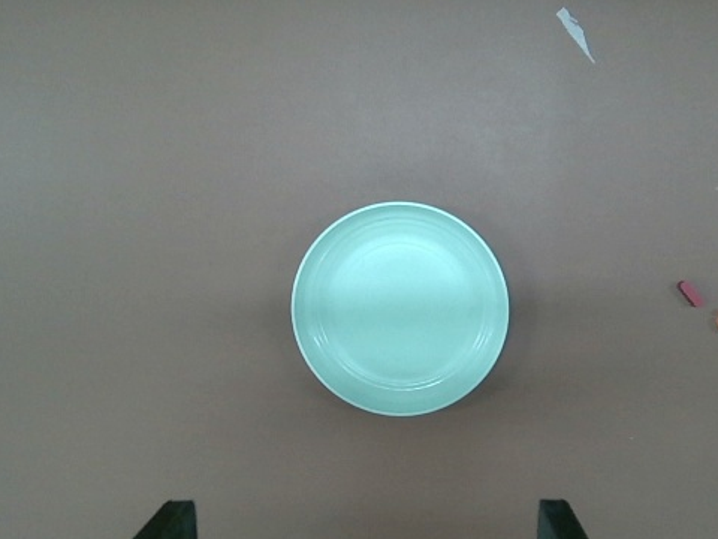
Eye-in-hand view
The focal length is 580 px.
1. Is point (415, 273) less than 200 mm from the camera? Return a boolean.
false
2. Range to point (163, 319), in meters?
0.580 m
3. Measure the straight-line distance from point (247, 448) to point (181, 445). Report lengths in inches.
2.7 in
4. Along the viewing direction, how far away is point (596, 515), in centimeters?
53.9 cm
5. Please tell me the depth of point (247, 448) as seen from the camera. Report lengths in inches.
22.9 in
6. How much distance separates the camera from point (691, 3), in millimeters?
484 mm
